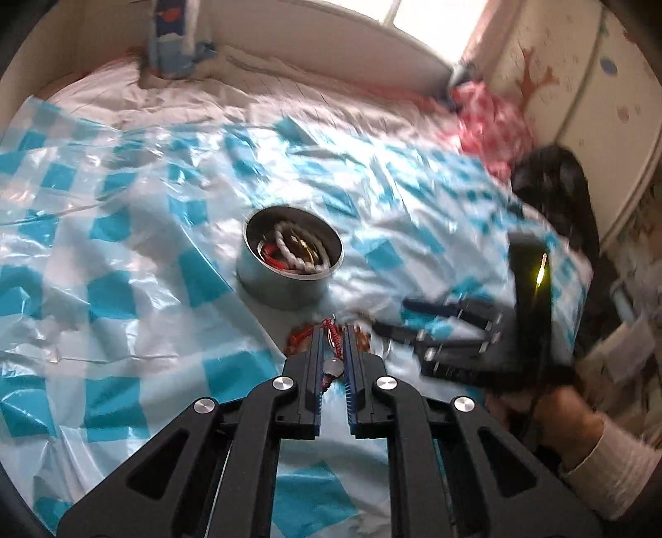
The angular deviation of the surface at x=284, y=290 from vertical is 0 deg.
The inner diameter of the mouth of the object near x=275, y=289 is 9.3 cm.
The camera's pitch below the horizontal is 44 deg.
